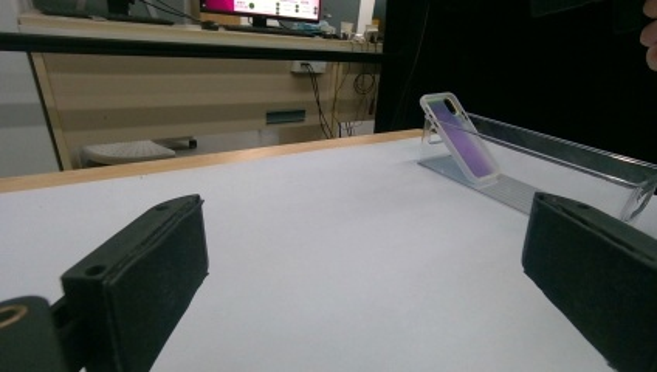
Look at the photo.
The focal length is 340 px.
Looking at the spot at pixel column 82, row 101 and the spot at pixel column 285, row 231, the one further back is the spot at pixel column 82, row 101.
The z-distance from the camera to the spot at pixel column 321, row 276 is 25.9 cm.
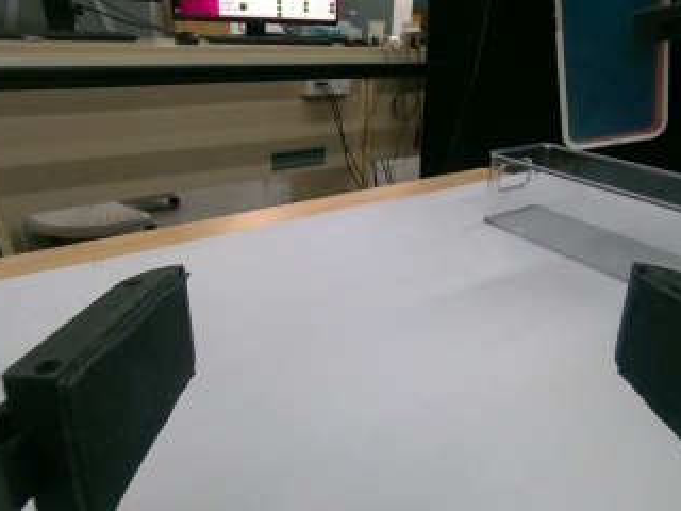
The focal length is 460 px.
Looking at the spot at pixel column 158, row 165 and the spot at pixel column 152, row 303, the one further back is the spot at pixel column 158, row 165.
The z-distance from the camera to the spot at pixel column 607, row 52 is 33.5 cm.
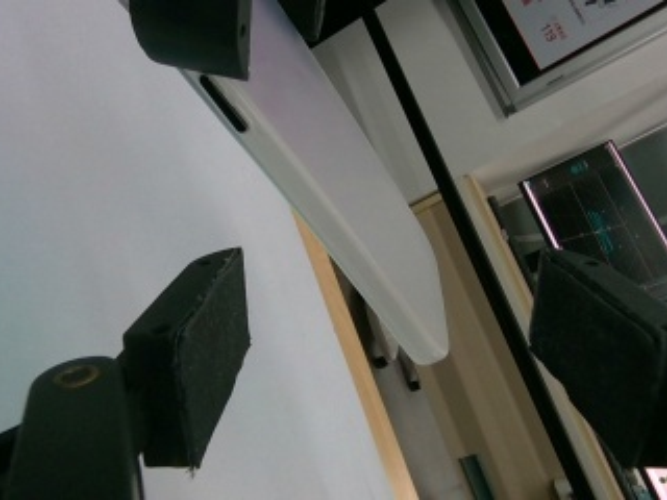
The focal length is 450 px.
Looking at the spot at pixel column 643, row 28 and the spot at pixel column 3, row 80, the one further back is the spot at pixel column 643, row 28.
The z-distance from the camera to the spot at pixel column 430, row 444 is 206.8 cm.
